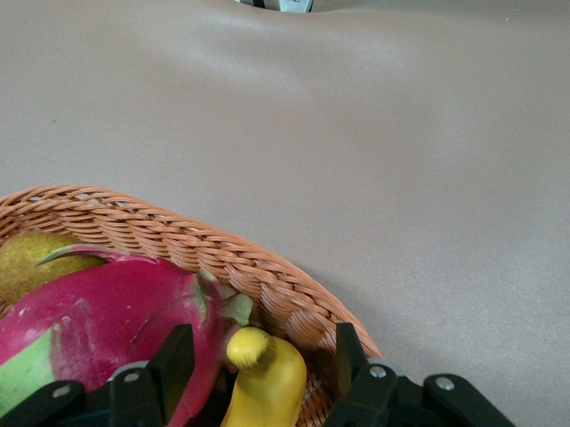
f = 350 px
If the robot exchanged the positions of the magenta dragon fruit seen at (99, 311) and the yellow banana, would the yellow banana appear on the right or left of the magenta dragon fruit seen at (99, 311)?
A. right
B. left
B.
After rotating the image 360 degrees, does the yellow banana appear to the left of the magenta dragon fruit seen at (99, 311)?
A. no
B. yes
A.
